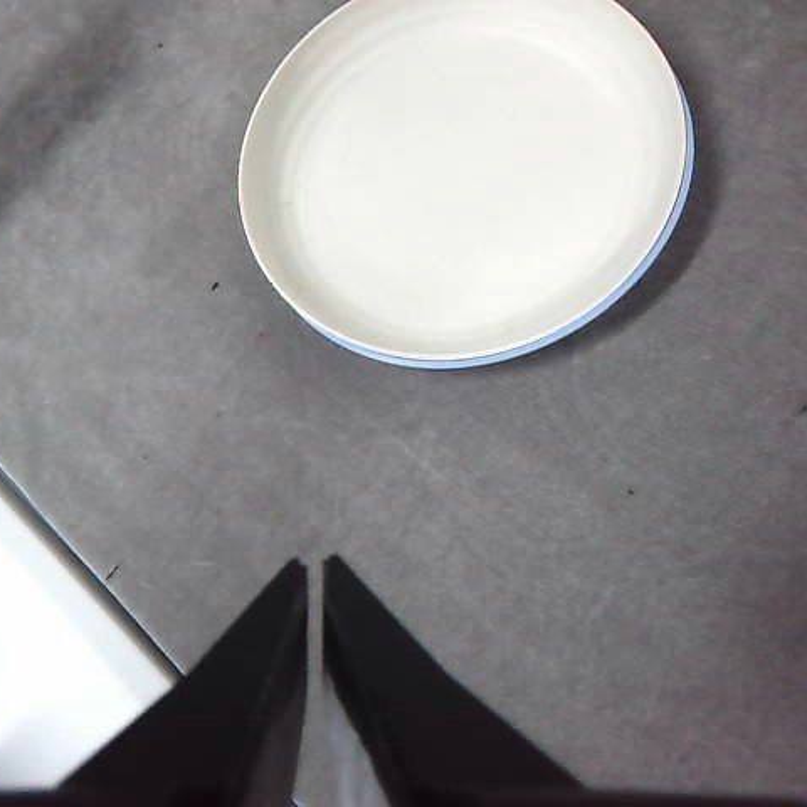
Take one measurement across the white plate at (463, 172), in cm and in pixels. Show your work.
Physical size ≈ 20.6 cm
Edges: (239, 184), (688, 184)
Apparent size = 688 - 239 = 449 px
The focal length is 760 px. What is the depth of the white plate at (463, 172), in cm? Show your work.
Depth = focal length × physical size / apparent size = 760 × 20.6 / 449 = 34.9 cm
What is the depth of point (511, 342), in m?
0.328
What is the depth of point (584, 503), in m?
0.313
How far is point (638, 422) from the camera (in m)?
0.315
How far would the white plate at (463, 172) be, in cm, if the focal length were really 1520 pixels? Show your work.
Depth = focal length × physical size / apparent size = 1520 × 20.6 / 449 = 69.7 cm
